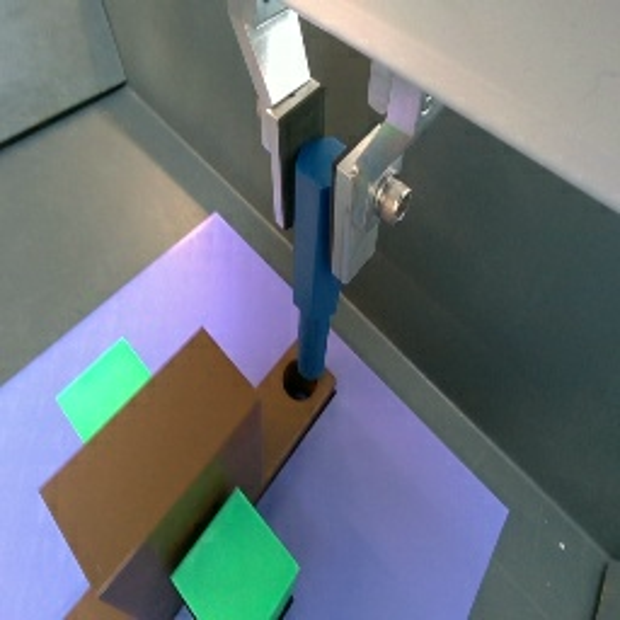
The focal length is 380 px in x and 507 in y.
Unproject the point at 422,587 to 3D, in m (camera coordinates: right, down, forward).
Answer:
(0.056, 0.097, 0.175)

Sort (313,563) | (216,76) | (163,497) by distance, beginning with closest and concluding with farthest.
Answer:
(163,497), (313,563), (216,76)

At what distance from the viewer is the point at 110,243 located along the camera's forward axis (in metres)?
0.318

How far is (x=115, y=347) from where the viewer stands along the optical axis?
155mm

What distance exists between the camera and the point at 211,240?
0.851 ft

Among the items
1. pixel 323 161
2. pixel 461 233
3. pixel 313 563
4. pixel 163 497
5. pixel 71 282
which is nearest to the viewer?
pixel 163 497

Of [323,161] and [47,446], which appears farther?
[47,446]

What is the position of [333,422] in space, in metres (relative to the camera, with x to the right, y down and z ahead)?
(0.016, 0.047, 0.208)

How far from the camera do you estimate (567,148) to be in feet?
0.198

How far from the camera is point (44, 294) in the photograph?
0.950 ft

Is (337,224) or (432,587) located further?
(432,587)

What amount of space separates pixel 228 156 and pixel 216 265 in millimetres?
135

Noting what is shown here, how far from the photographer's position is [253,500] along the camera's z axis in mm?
170

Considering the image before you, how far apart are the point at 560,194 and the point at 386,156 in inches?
6.00

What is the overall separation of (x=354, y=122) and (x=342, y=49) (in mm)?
36

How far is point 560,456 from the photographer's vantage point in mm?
244

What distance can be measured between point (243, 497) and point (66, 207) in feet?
0.976

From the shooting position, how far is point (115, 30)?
0.405 meters

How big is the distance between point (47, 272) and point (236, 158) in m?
0.172

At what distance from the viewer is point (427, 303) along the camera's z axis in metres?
0.274

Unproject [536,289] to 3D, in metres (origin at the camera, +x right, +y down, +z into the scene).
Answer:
(0.141, -0.009, 0.226)

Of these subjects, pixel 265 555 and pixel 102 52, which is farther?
pixel 102 52

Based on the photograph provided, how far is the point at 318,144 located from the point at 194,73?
0.266 meters
